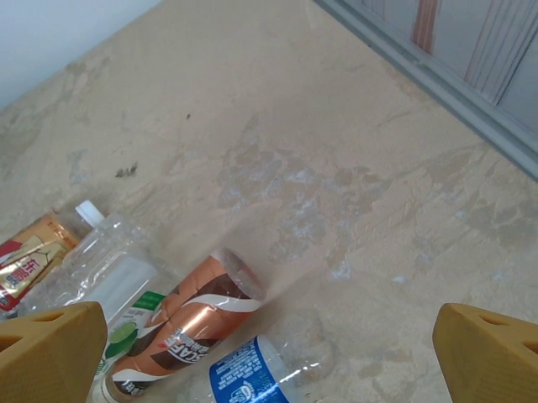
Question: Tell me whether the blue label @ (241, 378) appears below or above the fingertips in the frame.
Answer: Below

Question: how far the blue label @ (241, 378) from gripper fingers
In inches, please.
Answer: Roughly 6.1 inches

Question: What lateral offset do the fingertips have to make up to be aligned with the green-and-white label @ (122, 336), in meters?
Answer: Left by 0.123 meters

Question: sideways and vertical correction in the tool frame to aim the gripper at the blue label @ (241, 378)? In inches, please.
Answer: Left by 0.7 inches, down by 5.3 inches

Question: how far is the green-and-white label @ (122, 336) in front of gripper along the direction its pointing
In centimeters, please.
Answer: Roughly 12.4 centimeters

